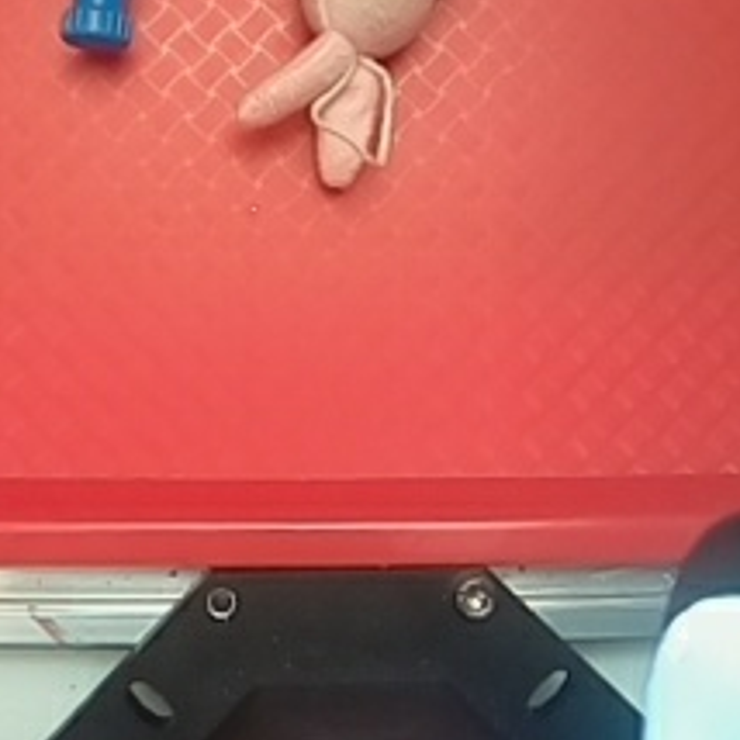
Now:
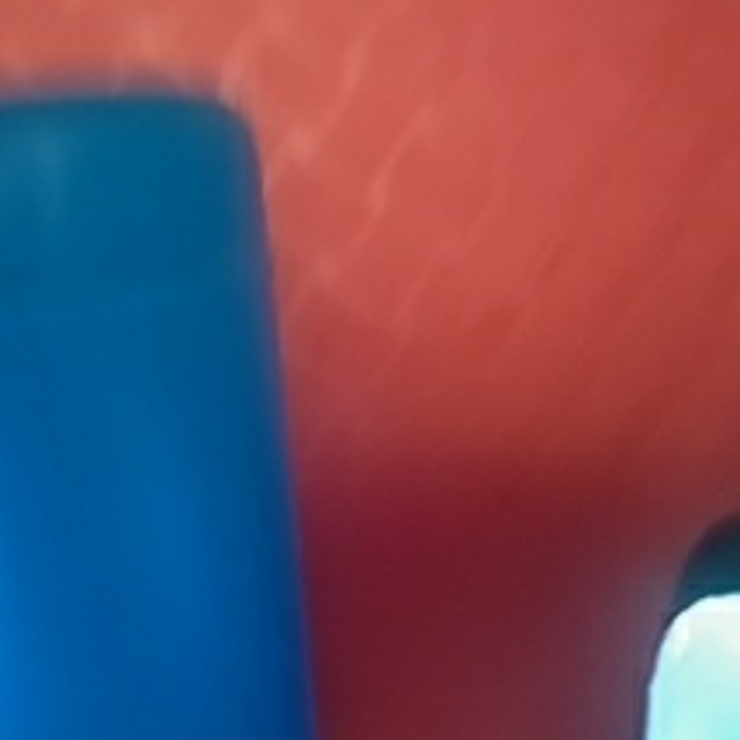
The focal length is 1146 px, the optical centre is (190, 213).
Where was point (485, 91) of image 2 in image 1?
out of view
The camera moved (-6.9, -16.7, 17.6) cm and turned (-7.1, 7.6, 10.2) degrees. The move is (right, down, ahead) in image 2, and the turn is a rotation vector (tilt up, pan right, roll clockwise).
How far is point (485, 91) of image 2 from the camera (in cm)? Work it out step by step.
Same point in image 1: out of view, so can't triangulate
Depth ≈ 10.7 cm
